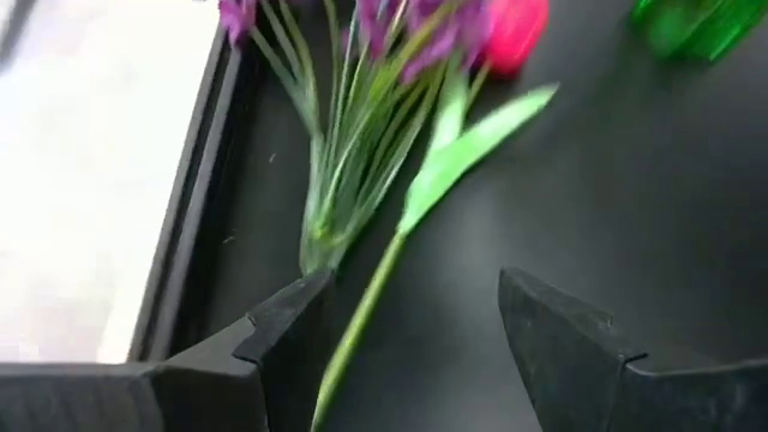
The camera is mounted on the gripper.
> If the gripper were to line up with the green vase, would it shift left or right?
Right
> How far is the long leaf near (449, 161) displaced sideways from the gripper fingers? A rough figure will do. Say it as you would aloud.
Two centimetres to the right
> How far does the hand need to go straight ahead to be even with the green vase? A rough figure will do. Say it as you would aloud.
Thirteen centimetres
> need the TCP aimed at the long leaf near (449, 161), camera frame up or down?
Up
